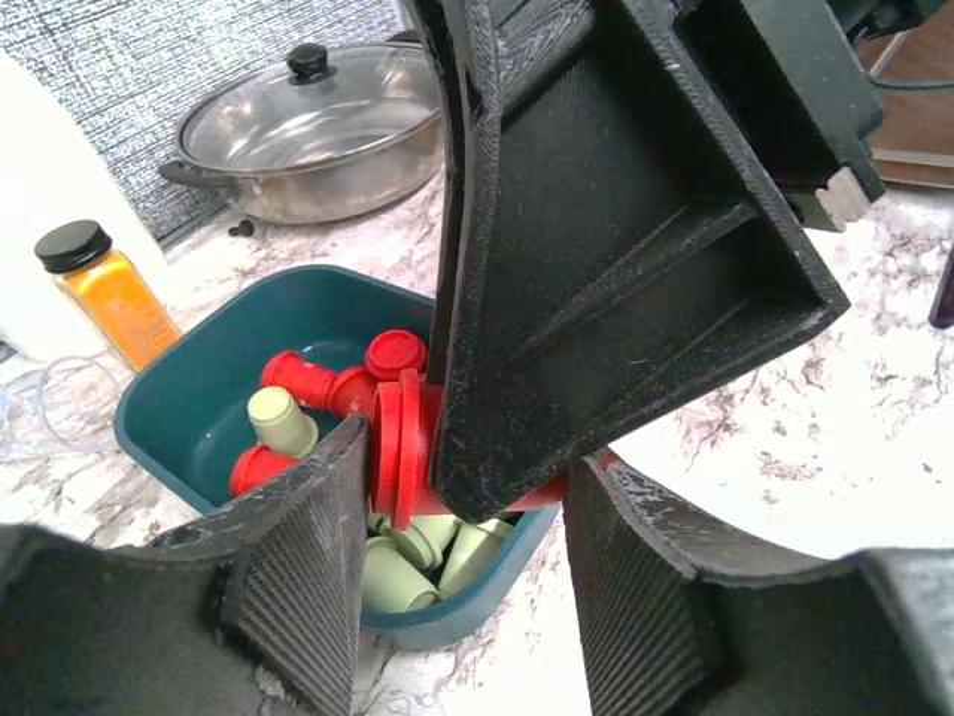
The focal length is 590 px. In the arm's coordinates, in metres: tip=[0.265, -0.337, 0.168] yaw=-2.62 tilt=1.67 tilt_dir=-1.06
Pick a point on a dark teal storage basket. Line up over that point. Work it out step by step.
Dark teal storage basket: pixel (184, 425)
Going straight down, the gripper lands at: (511, 654)
Offset right in the picture ~ -0.195 m
Offset up in the picture ~ 0.132 m
Picture right, in the arm's axes = (cos(yaw), sin(yaw)) = (cos(-2.62), sin(-2.62)) = (-0.867, -0.498)
Picture up, in the arm's axes = (-sin(yaw), cos(yaw)) = (0.498, -0.867)
Move = offset right * picture right + offset up * picture up = -0.195 * (-0.867, -0.498) + 0.132 * (0.498, -0.867) = (0.235, -0.017) m
New position = tip + move = (0.265, -0.337) + (0.235, -0.017) = (0.500, -0.354) m
Length of the move = sqrt(0.235**2 + (-0.017)**2) = 0.236 m
Lined up before the move (within 0.02 m)? 0.236 >= 0.02, so no
